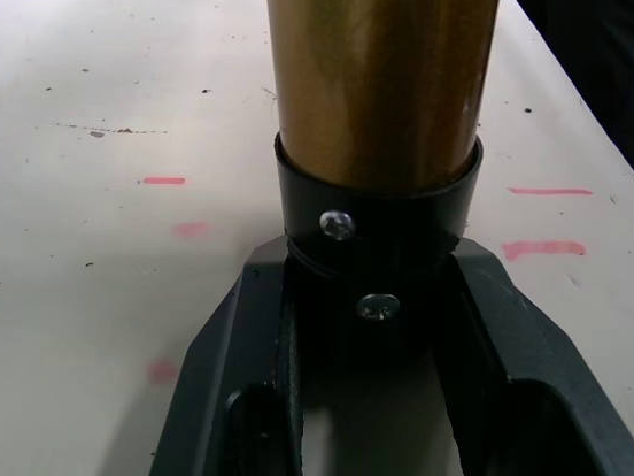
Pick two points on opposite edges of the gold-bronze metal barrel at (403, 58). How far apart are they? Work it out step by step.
True size ≈ 2.7 cm
Edge pixels: (275, 58), (487, 58)
Apparent size = 487 - 275 = 212 px
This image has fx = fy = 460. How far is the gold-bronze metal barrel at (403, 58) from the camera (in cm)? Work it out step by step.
Distance = focal length * true size / apparent size = 460 * 2.7 / 212 = 5.9 cm
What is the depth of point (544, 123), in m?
0.14
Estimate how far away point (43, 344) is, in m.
0.09
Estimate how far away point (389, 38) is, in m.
0.05
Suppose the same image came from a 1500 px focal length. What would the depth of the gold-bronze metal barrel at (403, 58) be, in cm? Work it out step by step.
Distance = focal length * true size / apparent size = 1500 * 2.7 / 212 = 19.1 cm
